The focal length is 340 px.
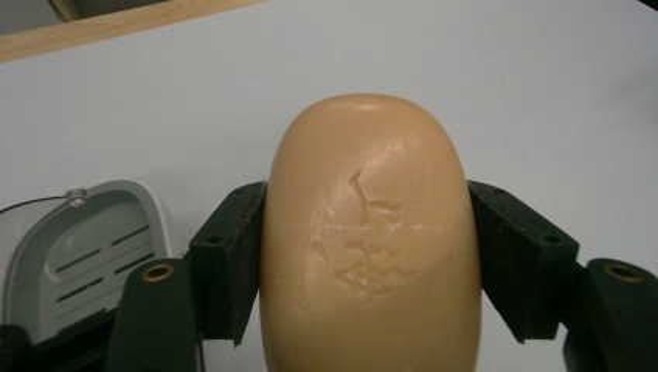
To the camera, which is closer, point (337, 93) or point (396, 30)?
point (337, 93)

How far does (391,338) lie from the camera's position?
0.225 ft

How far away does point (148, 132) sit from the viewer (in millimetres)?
263

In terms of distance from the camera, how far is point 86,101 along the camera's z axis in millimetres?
276

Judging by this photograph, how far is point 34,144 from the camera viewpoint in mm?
250

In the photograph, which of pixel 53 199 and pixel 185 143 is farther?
pixel 185 143

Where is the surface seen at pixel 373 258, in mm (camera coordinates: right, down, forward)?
(9, 15, 72)

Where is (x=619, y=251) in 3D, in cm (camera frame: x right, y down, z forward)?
(20.3, 4.6, 23.4)

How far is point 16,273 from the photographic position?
0.167 meters

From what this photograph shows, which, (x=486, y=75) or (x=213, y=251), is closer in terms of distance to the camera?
(x=213, y=251)

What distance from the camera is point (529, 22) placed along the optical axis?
379 mm

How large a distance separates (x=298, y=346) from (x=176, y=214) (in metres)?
0.186

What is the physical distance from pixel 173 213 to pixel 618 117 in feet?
1.273

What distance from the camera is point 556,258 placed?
6.6 cm

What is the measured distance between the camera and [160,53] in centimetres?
31.3

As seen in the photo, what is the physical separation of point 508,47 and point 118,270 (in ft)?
1.292

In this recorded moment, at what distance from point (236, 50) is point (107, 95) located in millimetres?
118
